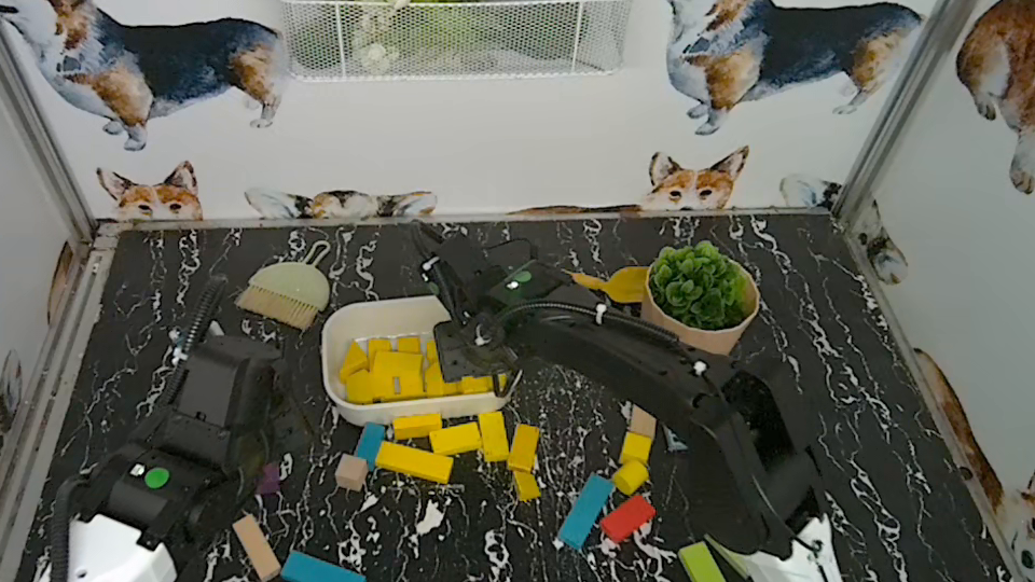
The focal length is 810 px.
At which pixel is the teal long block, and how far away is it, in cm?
(330, 579), 88.0 cm
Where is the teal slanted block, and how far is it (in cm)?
(583, 510), 92.9 cm
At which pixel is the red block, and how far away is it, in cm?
(622, 524), 92.5 cm
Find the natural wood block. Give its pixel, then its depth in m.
(261, 554), 0.898 m
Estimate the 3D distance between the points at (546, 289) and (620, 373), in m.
0.12
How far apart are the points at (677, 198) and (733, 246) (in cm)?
11.9
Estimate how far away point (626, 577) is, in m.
0.89
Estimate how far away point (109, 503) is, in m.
0.52
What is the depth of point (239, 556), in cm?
90.2
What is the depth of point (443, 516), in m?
0.94
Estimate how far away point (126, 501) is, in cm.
51.9
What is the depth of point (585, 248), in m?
1.21
